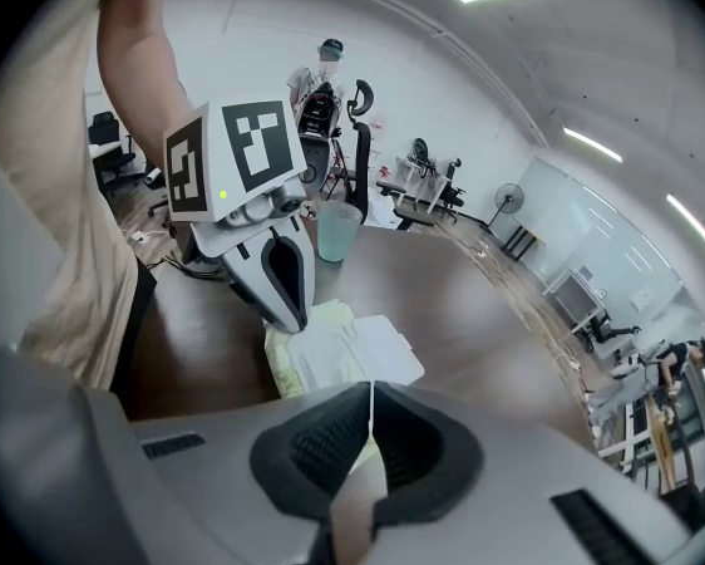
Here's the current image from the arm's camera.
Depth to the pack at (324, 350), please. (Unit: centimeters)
18.0 centimeters.

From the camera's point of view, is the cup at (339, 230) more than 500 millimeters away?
No.

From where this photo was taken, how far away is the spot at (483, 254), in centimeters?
288.2 centimeters.

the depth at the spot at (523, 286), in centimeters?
253.0 centimeters.

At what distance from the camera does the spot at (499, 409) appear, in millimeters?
220 millimeters.

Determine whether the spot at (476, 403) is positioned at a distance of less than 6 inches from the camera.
No.

